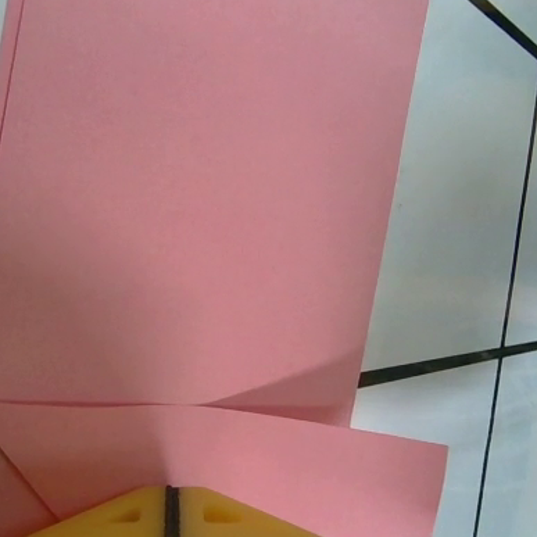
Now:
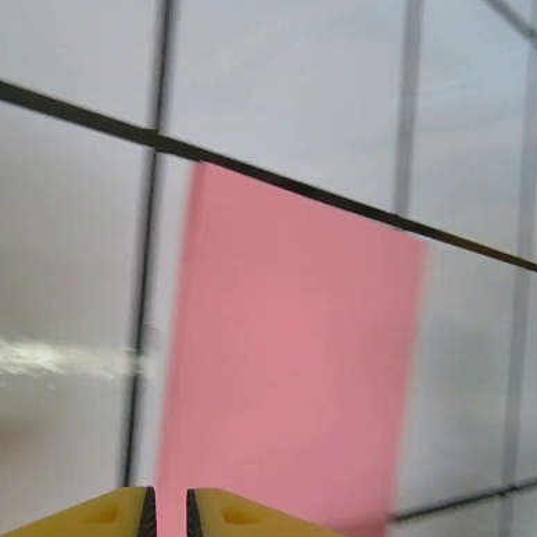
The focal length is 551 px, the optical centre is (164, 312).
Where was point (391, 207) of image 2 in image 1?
out of view
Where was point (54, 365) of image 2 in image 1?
out of view
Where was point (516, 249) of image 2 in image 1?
out of view
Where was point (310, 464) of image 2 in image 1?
[253, 282]
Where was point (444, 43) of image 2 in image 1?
out of view
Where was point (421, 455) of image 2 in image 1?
[408, 293]
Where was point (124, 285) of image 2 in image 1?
out of view
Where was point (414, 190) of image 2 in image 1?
out of view
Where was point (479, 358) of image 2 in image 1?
[484, 175]
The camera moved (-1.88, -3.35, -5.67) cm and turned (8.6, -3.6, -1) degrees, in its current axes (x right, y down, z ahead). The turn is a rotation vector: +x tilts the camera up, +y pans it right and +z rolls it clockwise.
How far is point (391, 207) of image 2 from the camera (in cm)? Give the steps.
Match in image 1: out of view, so can't triangulate
Estimated depth ≈ 17.9 cm
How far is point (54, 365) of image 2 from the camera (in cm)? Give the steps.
Match in image 1: out of view, so can't triangulate
Estimated depth ≈ 11.0 cm
